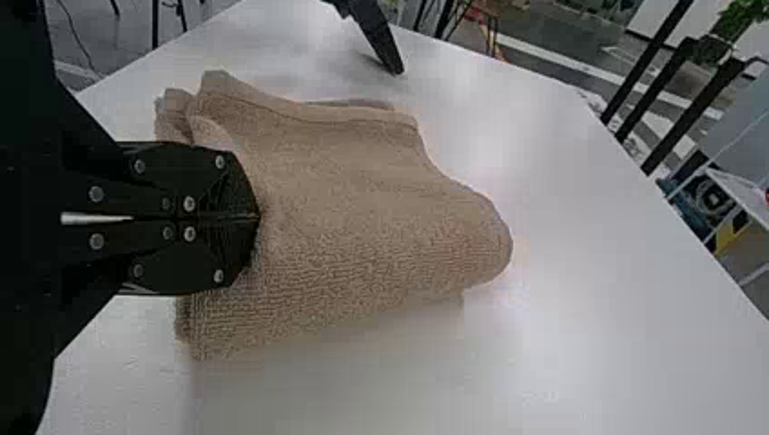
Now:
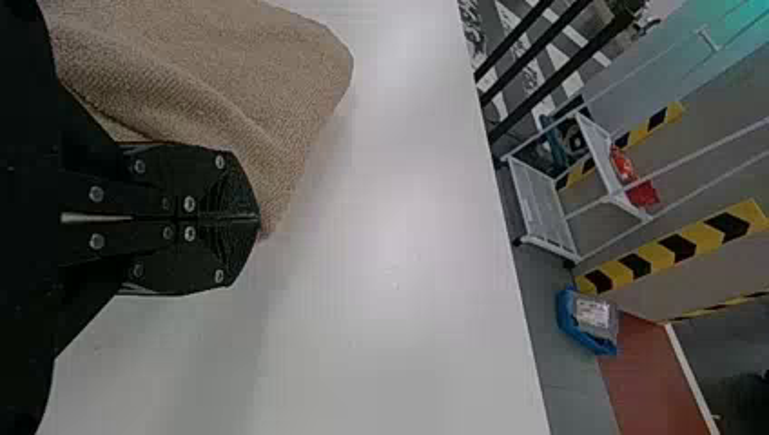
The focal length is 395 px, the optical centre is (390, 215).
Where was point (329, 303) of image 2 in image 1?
[638, 408]
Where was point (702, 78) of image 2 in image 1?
out of view
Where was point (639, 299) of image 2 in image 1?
out of view
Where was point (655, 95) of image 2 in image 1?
out of view
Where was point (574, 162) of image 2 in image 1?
[718, 222]
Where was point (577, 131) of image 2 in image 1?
[710, 186]
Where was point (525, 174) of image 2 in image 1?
hidden
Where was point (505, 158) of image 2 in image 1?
hidden
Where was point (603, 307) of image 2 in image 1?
out of view
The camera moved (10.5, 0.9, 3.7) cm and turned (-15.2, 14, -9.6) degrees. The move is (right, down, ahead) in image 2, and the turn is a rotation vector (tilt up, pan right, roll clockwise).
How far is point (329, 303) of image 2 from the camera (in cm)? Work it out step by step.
Same point in image 1: (638, 408)
Lens distortion: small
With the camera's turn undone = (638, 408) rotated by (15.2, -14, 9.6) degrees = (484, 302)
Shift in x = 484 - 329 = 155 px
Pixels from centre = 484 - 390 = 94 px
Depth = (focal length · move right - pixels from centre · move ahead) / shift = (395 · 10.5 - 94 · 3.7) / 155 = (4147.5 - 347.8) / 155 = 3799.7 / 155 = 24.5 cm
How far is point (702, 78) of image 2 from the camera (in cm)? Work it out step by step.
Same point in image 1: out of view, so can't triangulate
Estimated depth ≈ 182.8 cm
